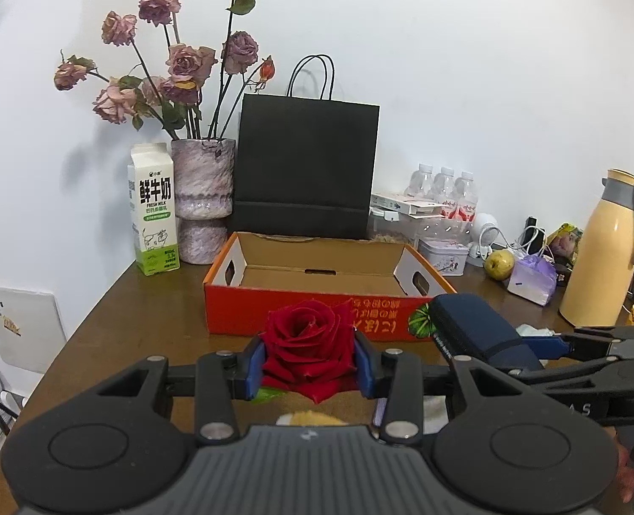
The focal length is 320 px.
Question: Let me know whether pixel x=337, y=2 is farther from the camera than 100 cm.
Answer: No.

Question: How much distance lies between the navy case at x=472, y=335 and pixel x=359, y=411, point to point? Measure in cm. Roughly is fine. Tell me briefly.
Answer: A string stretched from the navy case at x=472, y=335 to pixel x=359, y=411 would measure 15 cm.

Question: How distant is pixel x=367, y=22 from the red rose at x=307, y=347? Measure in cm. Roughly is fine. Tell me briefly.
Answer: The direct distance between the red rose at x=307, y=347 and pixel x=367, y=22 works out to 71 cm.

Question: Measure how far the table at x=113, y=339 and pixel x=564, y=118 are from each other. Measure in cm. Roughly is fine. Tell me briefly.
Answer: Straight-line distance, the table at x=113, y=339 to pixel x=564, y=118: 121 cm.

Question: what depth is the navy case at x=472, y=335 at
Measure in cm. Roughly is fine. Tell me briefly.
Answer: From the viewpoint of this photo, the navy case at x=472, y=335 is 19 cm away.

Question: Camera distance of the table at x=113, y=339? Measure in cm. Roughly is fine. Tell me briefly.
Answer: The distance between the lens and the table at x=113, y=339 is 33 cm.

